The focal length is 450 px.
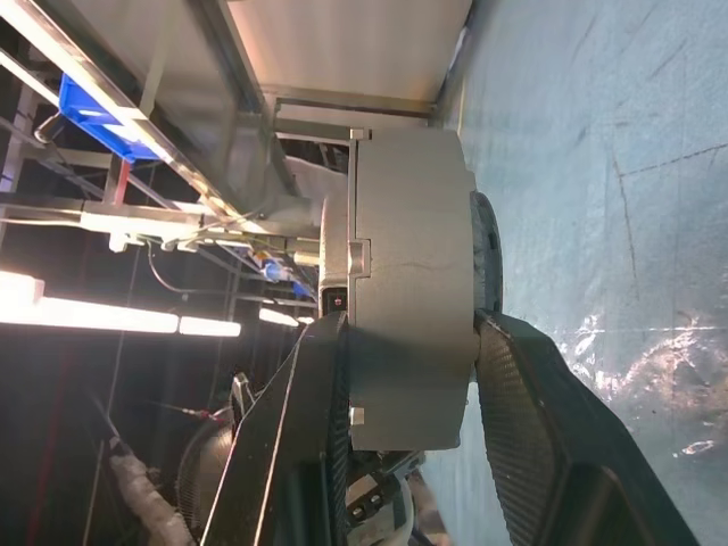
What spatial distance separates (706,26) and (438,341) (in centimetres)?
16.6

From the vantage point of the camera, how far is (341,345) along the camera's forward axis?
8.3cm

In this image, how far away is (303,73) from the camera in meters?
0.902

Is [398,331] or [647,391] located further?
[647,391]

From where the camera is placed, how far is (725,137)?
0.477 ft

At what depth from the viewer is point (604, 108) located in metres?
0.222

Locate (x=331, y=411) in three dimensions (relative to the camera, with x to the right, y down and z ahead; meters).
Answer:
(-0.004, 0.021, 0.068)

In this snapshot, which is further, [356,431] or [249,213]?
[249,213]

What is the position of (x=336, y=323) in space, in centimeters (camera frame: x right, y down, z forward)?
(-0.4, 1.0, 8.8)

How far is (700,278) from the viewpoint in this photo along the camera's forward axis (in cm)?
14.8

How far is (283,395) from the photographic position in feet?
0.231

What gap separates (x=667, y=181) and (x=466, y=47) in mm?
573

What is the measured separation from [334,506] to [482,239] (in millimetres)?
63

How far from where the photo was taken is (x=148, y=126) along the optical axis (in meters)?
0.545

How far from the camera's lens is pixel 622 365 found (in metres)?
0.183

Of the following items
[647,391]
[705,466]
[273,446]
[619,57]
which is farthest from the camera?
[619,57]

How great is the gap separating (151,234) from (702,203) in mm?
901

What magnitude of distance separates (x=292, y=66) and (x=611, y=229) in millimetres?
825

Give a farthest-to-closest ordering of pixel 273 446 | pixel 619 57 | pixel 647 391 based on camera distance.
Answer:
pixel 619 57
pixel 647 391
pixel 273 446

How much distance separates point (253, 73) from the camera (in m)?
0.843

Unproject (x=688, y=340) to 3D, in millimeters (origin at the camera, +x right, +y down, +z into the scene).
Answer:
(113, 23, 151)

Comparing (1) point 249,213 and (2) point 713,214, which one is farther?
(1) point 249,213

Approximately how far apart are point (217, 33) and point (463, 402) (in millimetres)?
811
